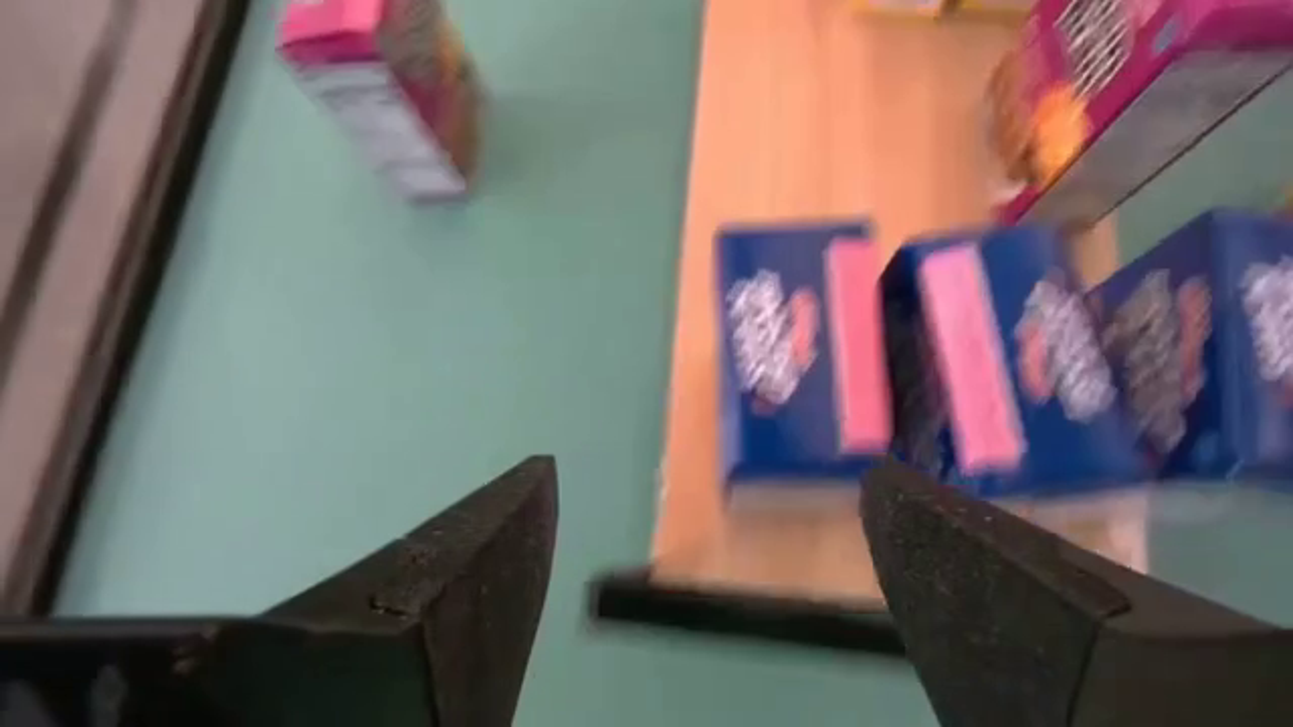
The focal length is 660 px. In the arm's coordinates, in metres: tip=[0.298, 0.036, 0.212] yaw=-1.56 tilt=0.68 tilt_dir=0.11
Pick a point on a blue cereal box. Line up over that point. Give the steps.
Blue cereal box: pixel (1013, 425)
Where the gripper would land: (713, 550)
Offset right in the image ~ 0.073 m
Offset up in the image ~ 0.021 m
Image right, in the arm's axes = (cos(yaw), sin(yaw)) = (cos(-1.56), sin(-1.56)) = (0.011, -1.000)
Image up, in the arm's axes = (-sin(yaw), cos(yaw)) = (1.000, 0.011)
Move = offset right * image right + offset up * image up = 0.073 * (0.011, -1.000) + 0.021 * (1.000, 0.011) = (0.022, -0.073) m
Goal = tip + move = (0.298, 0.036) + (0.022, -0.073) = (0.320, -0.037) m
Distance to move = sqrt(0.022**2 + (-0.073)**2) = 0.076 m
Lined up already (within 0.02 m)? 0.076 >= 0.02, so no
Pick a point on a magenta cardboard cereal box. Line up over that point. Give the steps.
Magenta cardboard cereal box: pixel (374, 57)
Where the gripper would land: (713, 550)
Offset right in the image ~ -0.136 m
Offset up in the image ~ 0.195 m
Image right, in the arm's axes = (cos(yaw), sin(yaw)) = (cos(-1.56), sin(-1.56)) = (0.011, -1.000)
Image up, in the arm's axes = (-sin(yaw), cos(yaw)) = (1.000, 0.011)
Move = offset right * image right + offset up * image up = -0.136 * (0.011, -1.000) + 0.195 * (1.000, 0.011) = (0.194, 0.138) m
Goal = tip + move = (0.298, 0.036) + (0.194, 0.138) = (0.492, 0.174) m
Distance to move = sqrt(0.194**2 + 0.138**2) = 0.238 m
Lined up already (within 0.02 m)? 0.238 >= 0.02, so no
